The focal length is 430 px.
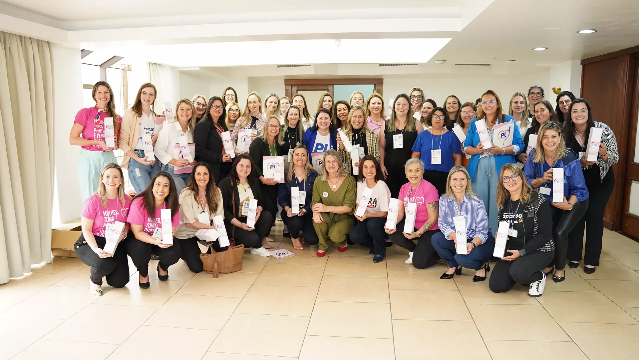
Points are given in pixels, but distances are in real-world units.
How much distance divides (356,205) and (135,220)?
7.38ft

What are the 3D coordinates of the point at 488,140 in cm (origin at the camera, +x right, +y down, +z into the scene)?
(165, -39, 421)

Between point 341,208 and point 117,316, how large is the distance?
7.76ft

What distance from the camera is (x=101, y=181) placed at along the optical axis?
370 cm

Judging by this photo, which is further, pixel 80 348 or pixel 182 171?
pixel 182 171

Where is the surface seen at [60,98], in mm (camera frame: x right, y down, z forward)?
(-3272, -1027, 5441)

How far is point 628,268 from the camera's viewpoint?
4332 millimetres

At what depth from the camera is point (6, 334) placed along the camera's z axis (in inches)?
119

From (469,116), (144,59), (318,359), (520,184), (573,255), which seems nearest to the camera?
(318,359)

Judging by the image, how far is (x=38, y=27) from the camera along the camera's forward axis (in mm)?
4320

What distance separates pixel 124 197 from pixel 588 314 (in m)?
3.91

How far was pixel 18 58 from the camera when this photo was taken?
412cm

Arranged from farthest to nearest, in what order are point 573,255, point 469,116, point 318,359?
point 469,116
point 573,255
point 318,359

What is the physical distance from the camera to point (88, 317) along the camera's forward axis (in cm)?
328

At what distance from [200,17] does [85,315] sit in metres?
3.21

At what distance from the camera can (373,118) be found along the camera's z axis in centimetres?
511

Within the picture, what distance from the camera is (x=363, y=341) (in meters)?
2.89

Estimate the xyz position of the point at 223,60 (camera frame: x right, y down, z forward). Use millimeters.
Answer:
(-1837, -2285, 8234)

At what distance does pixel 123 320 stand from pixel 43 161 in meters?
2.11

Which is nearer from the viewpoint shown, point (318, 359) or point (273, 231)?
point (318, 359)

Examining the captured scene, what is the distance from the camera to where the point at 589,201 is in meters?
4.14

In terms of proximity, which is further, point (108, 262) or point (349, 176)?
point (349, 176)

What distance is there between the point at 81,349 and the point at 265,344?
3.93 ft
